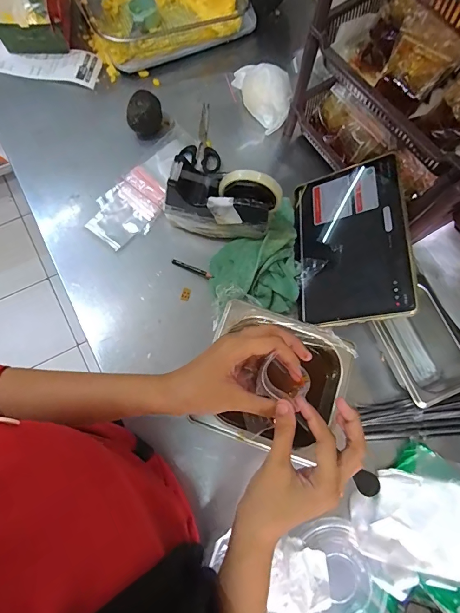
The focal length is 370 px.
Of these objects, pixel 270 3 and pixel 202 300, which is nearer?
pixel 202 300

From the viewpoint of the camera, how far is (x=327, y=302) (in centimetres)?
54.6

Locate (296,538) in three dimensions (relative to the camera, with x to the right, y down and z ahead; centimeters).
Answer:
(8.6, 30.2, 48.1)

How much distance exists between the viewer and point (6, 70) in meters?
0.673

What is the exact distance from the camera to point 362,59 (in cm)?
53.9

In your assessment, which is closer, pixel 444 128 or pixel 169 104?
pixel 444 128

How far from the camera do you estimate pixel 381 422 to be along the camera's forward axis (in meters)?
0.528

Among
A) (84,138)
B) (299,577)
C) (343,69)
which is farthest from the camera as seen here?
(84,138)

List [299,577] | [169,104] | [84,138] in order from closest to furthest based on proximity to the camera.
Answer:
[299,577] < [84,138] < [169,104]

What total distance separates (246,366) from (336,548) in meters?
0.302

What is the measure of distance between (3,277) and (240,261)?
4.111ft

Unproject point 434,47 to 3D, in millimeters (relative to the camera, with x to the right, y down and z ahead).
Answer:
(266, -337, 481)

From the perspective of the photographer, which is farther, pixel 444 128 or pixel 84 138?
pixel 84 138

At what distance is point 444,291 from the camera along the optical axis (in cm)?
58.5

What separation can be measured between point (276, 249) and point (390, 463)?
35.0cm

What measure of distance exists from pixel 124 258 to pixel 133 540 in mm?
429

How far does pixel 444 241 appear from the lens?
0.622m

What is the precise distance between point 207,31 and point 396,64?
37.2 centimetres

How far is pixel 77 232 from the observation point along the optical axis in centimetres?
60.2

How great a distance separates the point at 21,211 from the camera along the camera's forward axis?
1531 mm

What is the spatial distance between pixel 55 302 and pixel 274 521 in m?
1.397

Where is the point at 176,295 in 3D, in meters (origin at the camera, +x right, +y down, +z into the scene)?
(-0.084, -0.018, 0.577)

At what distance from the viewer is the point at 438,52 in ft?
1.582
